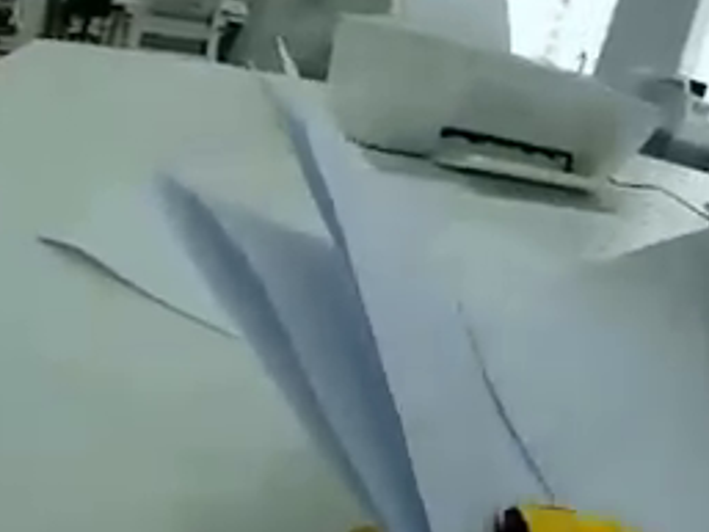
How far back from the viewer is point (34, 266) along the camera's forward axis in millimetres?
259

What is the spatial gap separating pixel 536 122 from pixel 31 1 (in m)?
4.908

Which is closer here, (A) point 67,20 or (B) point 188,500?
(B) point 188,500

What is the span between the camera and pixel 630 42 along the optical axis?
293.6cm

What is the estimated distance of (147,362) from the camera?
0.722 feet

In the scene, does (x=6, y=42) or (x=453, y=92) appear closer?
(x=453, y=92)

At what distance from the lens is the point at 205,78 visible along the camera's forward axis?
854 mm

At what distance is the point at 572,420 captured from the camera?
0.777ft

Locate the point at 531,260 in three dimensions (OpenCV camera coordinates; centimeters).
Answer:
(13.6, -0.4, 43.3)

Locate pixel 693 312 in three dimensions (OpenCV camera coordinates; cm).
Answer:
(19.7, 3.0, 29.9)

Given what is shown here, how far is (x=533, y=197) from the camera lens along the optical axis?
2.075 feet

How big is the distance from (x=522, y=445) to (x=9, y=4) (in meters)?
4.979

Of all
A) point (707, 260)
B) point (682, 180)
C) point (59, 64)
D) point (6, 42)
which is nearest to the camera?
point (707, 260)

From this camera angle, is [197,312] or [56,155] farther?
[56,155]

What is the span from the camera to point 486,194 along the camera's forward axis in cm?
59.0

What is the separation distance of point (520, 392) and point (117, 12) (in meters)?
3.377

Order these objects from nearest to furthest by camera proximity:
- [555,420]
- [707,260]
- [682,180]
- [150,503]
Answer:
[150,503] < [555,420] < [707,260] < [682,180]

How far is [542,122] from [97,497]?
69.0 cm

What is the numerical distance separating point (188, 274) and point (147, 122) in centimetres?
31.1

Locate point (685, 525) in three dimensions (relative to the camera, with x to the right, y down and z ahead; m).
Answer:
(0.121, 0.104, 0.181)

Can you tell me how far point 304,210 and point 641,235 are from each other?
39.8 centimetres

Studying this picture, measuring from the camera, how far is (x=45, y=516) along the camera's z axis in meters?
0.141

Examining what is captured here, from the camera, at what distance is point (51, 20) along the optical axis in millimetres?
4329
